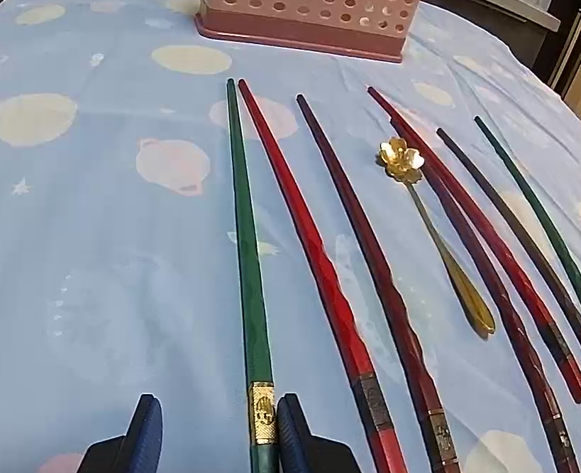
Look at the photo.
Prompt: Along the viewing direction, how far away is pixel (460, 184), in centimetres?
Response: 24.4 centimetres

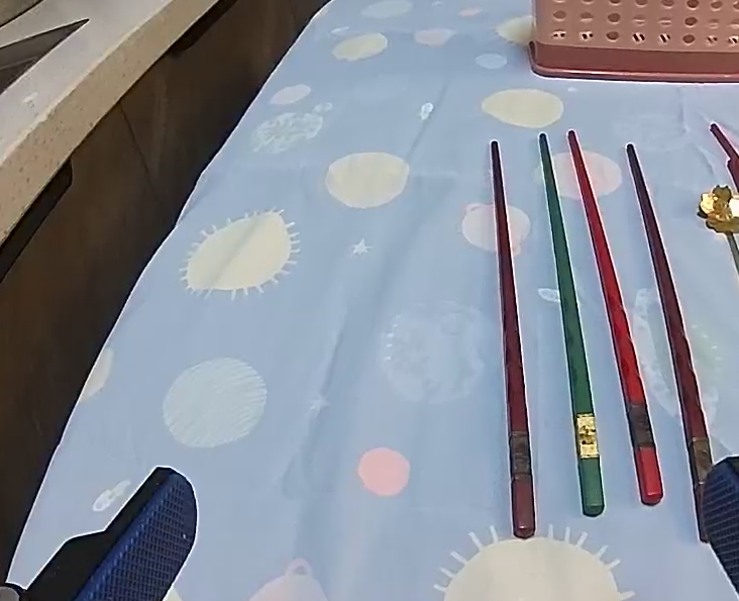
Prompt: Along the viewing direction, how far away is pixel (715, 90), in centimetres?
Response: 37.6 centimetres

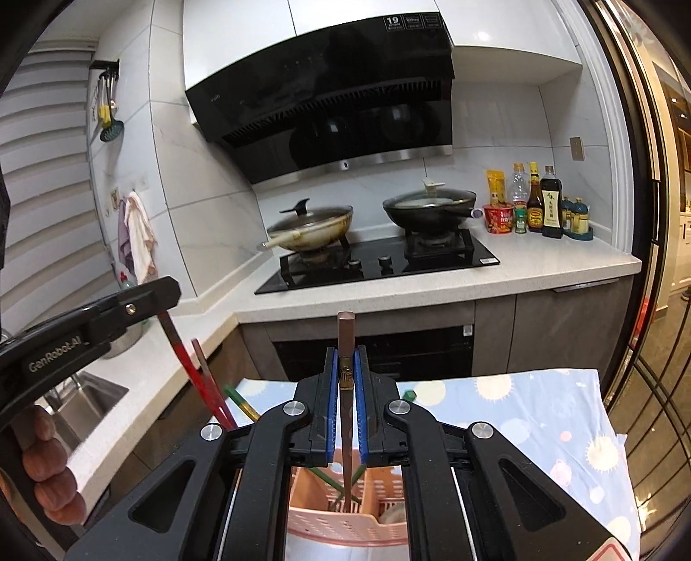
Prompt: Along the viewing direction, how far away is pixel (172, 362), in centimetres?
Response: 53.4 centimetres

